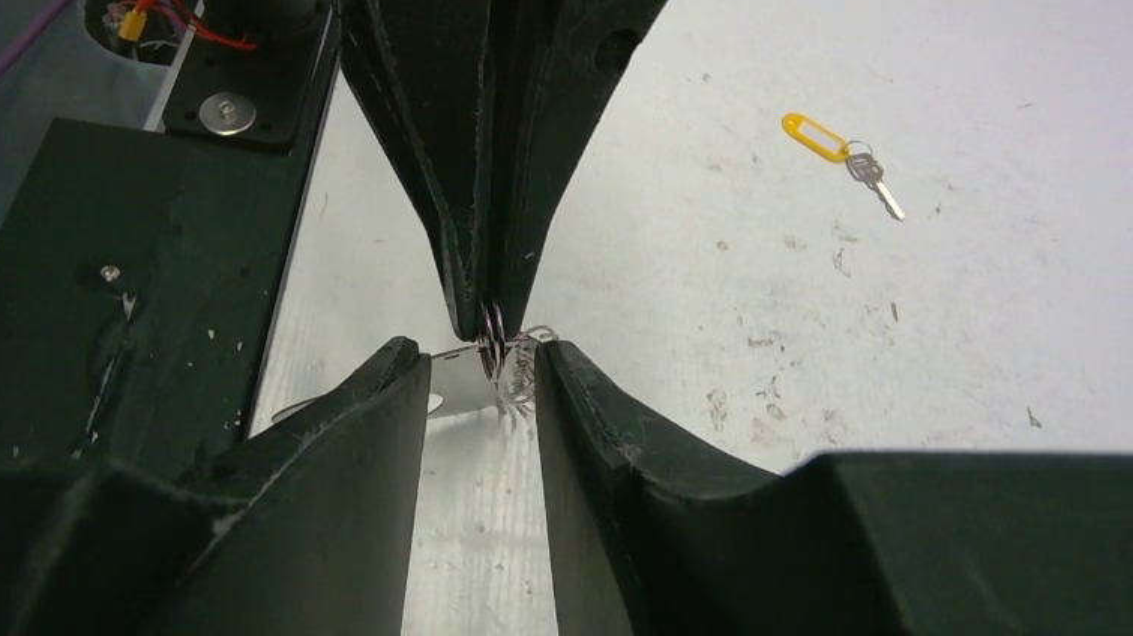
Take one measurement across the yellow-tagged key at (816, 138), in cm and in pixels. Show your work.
Physical span ≈ 4.9 cm
Edge pixels: (783, 118), (846, 156)
Span in the image = √((846 − 783)² + (156 − 118)²) = 74 px
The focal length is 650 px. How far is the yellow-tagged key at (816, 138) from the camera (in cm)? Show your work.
Depth = focal length × physical span / span in the image = 650 × 4.9 / 74 = 43.0 cm
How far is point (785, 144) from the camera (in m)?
0.434
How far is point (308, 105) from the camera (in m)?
0.379
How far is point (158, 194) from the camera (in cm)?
33.6
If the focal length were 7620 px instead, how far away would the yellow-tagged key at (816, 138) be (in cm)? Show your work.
Depth = focal length × physical span / span in the image = 7620 × 4.9 / 74 = 504.6 cm
